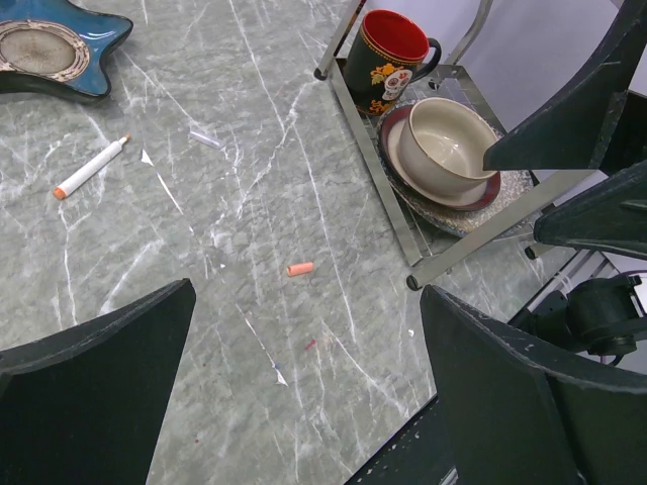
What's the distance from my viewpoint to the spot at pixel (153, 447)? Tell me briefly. About 117 mm from the camera.
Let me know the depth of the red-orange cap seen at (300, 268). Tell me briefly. 467 mm or so.
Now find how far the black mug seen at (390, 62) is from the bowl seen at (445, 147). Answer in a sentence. I'd say 147 mm.
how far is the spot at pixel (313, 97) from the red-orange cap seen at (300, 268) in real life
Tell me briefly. approx 315 mm
